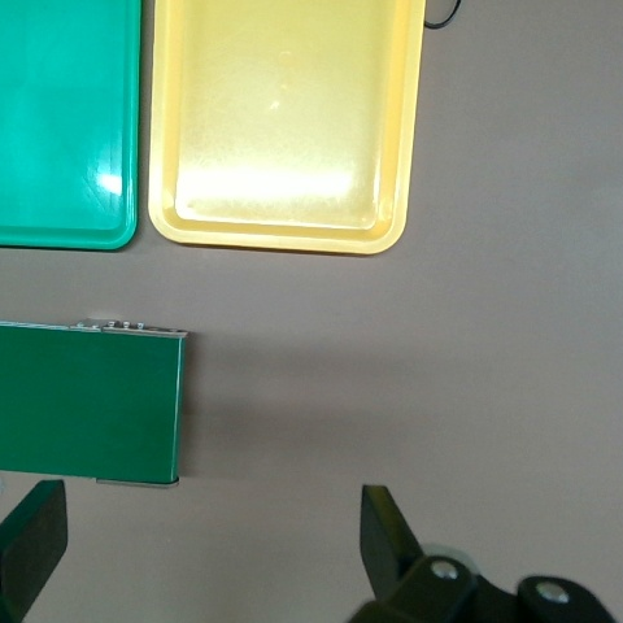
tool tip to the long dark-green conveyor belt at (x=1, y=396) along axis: 330 mm.
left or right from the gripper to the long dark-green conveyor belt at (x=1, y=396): Left.
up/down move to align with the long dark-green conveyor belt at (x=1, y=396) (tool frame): Down by 61 mm.
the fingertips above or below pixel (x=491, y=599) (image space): Above.
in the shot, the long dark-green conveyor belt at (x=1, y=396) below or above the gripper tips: Above.
